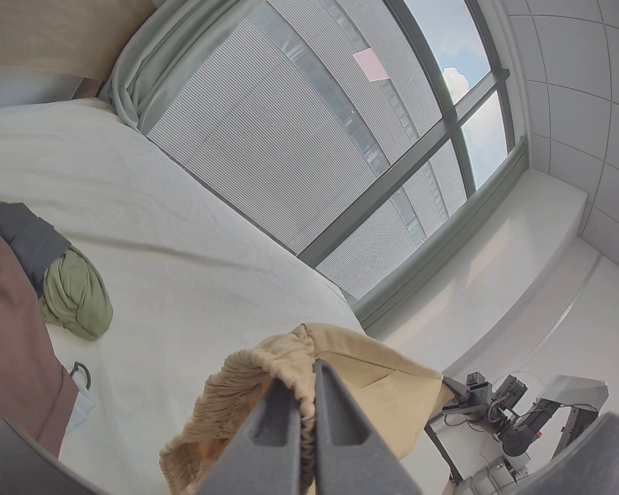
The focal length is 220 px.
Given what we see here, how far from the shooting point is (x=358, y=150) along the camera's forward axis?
54.48 inches

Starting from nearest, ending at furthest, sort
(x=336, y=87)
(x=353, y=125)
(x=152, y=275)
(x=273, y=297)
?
1. (x=152, y=275)
2. (x=273, y=297)
3. (x=336, y=87)
4. (x=353, y=125)

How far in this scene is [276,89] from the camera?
39.63 inches

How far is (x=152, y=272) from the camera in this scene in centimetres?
39.3

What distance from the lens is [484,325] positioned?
1551 millimetres

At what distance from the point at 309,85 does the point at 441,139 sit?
1.041 metres

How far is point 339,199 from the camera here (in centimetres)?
153.9

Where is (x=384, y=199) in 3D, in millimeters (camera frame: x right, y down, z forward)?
(531, -336, 1499)

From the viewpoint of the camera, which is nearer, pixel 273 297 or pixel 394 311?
pixel 273 297

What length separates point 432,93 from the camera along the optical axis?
1.308m

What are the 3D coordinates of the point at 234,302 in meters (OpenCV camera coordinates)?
(-0.201, 0.148, 0.559)

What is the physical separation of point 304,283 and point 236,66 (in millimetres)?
1182

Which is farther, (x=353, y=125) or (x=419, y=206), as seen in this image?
(x=419, y=206)

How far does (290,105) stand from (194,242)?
36.87 inches

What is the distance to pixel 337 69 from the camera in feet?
3.420

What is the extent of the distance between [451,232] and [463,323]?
82.7 cm

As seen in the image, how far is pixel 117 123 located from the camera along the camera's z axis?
0.641 m

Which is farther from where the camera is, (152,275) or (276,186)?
(276,186)

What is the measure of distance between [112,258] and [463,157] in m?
2.340

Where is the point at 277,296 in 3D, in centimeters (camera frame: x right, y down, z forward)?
(-11.7, 18.2, 79.7)

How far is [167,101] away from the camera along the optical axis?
2.573 feet

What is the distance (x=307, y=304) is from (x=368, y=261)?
992mm

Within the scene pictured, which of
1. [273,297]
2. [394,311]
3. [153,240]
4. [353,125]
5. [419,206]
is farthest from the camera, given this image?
[394,311]
